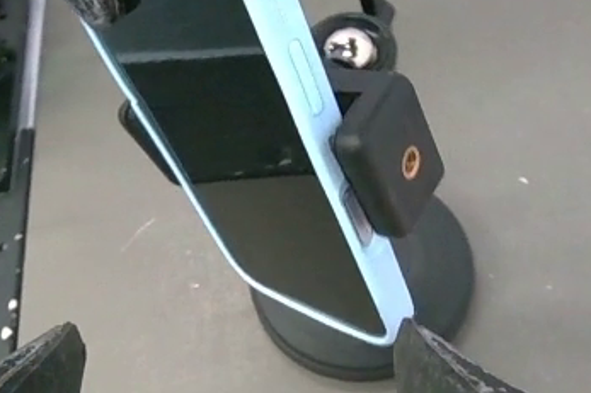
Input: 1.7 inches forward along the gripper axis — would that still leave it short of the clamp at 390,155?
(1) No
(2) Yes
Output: 1
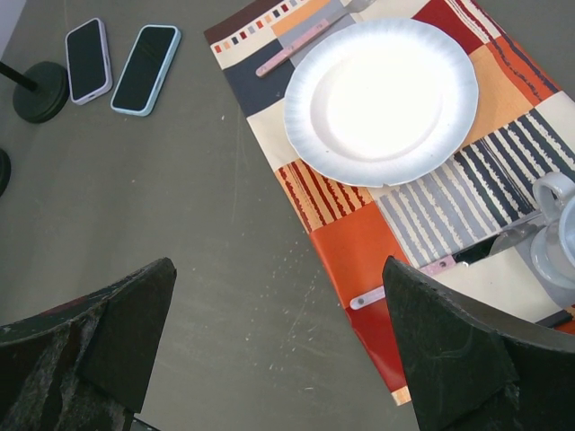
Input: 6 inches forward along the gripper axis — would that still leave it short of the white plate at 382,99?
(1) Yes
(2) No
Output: 1
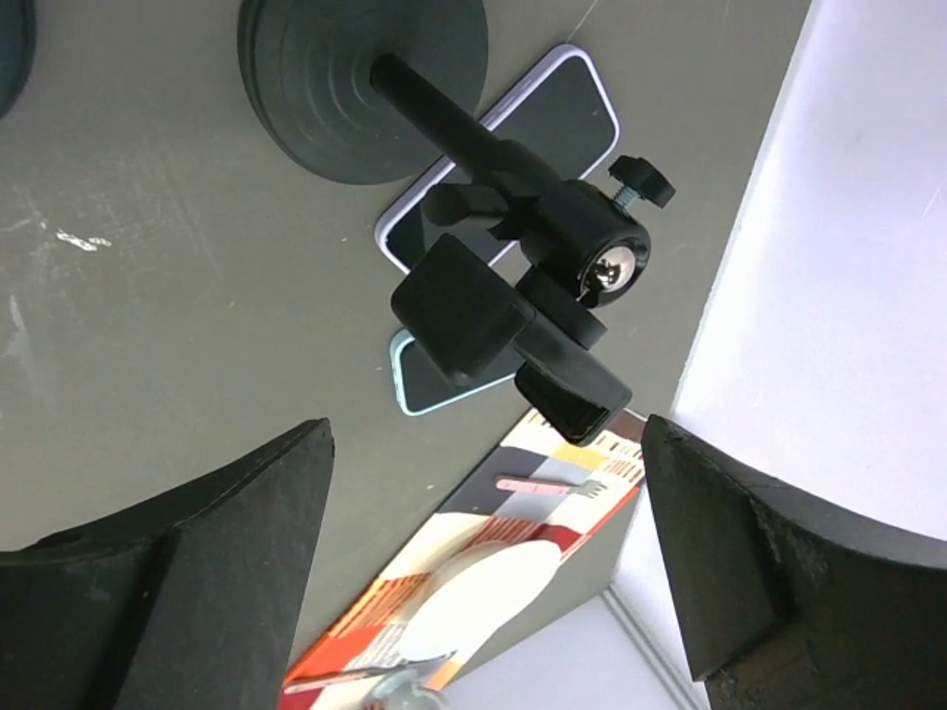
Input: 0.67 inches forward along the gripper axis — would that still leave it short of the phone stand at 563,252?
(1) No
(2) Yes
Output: 2
